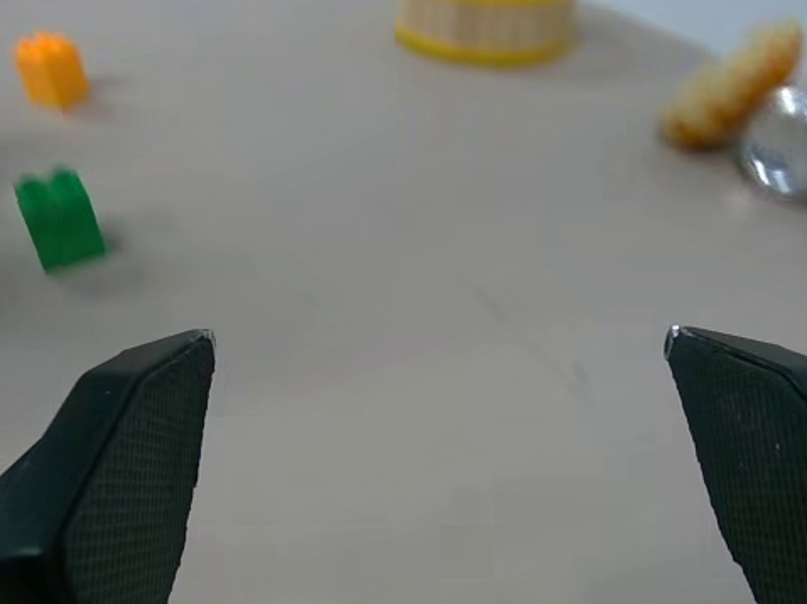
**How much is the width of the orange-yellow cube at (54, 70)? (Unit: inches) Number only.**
1.7

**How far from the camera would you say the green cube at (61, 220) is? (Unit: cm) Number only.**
31.5

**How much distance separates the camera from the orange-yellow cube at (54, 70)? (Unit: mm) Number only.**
453

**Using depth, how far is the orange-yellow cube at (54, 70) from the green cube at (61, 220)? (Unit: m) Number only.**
0.192

